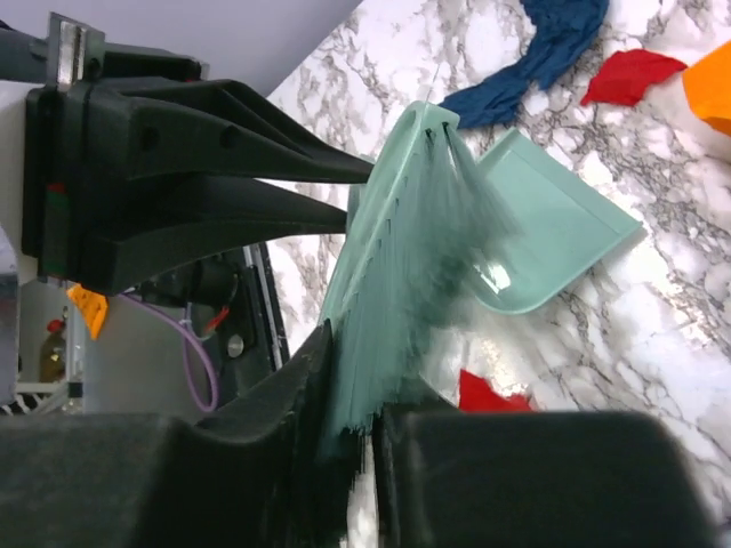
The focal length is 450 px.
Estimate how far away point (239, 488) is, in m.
0.05
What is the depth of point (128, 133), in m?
0.12
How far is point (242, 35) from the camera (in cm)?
61.1
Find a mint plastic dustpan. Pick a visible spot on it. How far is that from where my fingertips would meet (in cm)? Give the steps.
Where the fingertips would meet: at (350, 335), depth ≈ 14.9 cm
Mint plastic dustpan: at (569, 225), depth ≈ 36.2 cm
Ahead = object depth - fingertip depth = 36.2 - 14.9 = 21.3 cm
Right of the fingertips ≈ 16.9 cm
Down from the fingertips ≈ -6.1 cm
Straight-line distance = √(ahead² + right² + down²) = √(21.3² + 16.9² + (-6.1)²) = 27.9 cm
